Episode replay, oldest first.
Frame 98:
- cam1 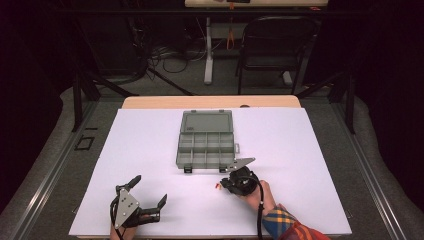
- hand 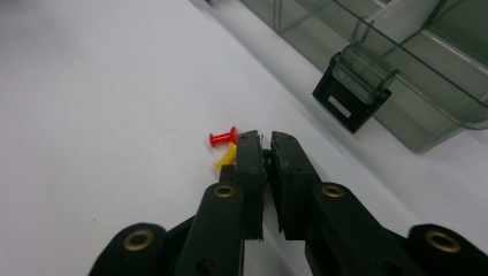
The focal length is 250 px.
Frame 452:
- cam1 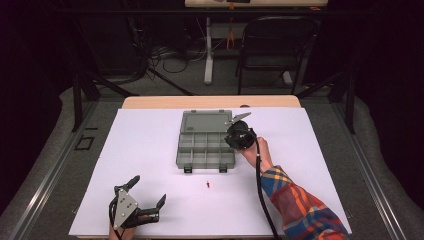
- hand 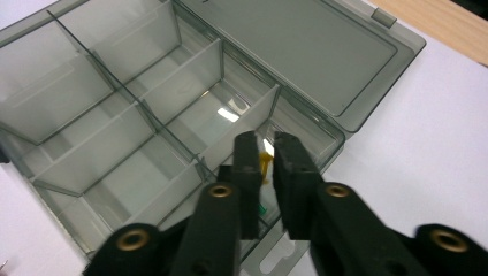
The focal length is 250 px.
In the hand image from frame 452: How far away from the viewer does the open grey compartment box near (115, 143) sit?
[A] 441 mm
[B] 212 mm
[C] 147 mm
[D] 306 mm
C
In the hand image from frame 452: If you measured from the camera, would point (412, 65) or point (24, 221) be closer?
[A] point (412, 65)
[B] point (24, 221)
B
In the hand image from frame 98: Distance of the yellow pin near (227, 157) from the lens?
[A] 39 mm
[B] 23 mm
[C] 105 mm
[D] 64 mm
C
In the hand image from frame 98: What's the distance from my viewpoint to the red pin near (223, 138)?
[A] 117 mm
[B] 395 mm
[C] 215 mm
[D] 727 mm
A
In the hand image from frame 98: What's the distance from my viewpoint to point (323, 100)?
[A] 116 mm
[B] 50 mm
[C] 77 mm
A
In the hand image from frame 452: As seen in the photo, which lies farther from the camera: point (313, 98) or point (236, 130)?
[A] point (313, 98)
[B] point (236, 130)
A
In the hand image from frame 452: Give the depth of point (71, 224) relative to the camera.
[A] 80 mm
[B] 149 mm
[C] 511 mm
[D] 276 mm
B
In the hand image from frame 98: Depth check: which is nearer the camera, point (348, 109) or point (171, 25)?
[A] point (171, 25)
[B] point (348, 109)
B
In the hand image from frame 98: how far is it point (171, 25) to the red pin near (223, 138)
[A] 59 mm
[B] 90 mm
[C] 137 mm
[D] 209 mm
B
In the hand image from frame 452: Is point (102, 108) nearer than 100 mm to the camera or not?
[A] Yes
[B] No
B
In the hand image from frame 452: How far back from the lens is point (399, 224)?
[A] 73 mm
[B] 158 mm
B
